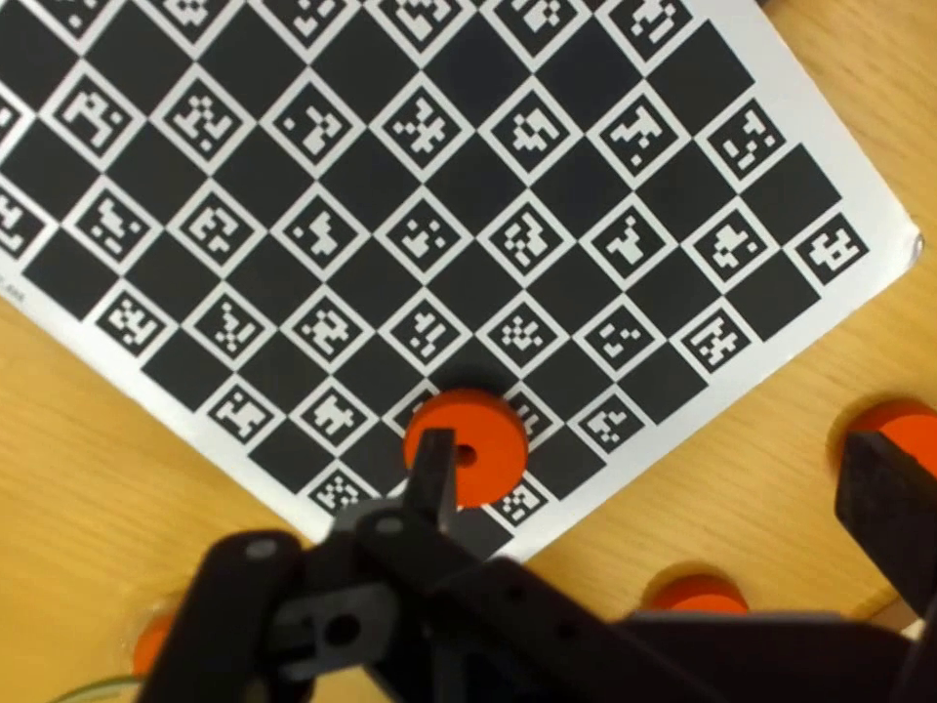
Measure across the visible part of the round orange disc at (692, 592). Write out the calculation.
Actual size ≈ 2.8 cm
Endpoints: (659, 591), (740, 595)
Size in pixels = √((740 − 659)² + (595 − 591)²) = 81 px
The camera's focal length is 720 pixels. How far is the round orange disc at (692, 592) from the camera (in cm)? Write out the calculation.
Distance = focal length × actual size / size in pixels = 720 × 2.8 / 81 = 24.9 cm
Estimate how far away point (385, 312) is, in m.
0.206
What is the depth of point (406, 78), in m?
0.182
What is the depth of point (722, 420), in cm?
23.6
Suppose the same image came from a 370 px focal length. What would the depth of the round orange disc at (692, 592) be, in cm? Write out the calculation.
Distance = focal length × actual size / size in pixels = 370 × 2.8 / 81 = 12.8 cm
